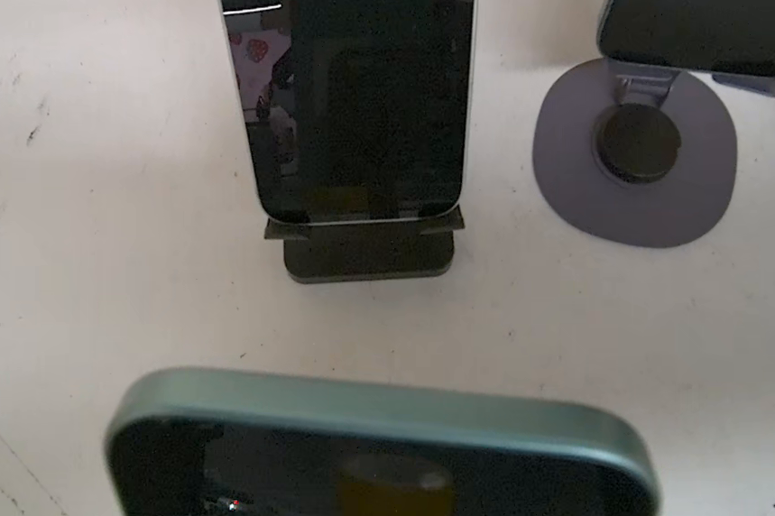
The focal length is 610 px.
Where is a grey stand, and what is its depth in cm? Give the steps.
Position in the image: (326, 258)
Endpoints: (283, 252), (453, 241)
Size in the image = sqrt((453 - 283)**2 + (252 - 241)**2) = 170 px
Physical size ~ 6.9 cm
Distance from the camera = focal length * physical size / size in the image = 610 * 6.9 / 170 = 24.8 cm
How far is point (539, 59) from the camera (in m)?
0.274
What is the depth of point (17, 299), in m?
0.260
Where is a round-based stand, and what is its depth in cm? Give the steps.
Position in the image: (632, 130)
Endpoints: (535, 139), (735, 171)
Size in the image = sqrt((735 - 535)**2 + (171 - 139)**2) = 203 px
Physical size ~ 8.2 cm
Distance from the camera = focal length * physical size / size in the image = 610 * 8.2 / 203 = 24.6 cm
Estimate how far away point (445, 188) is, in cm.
20.4
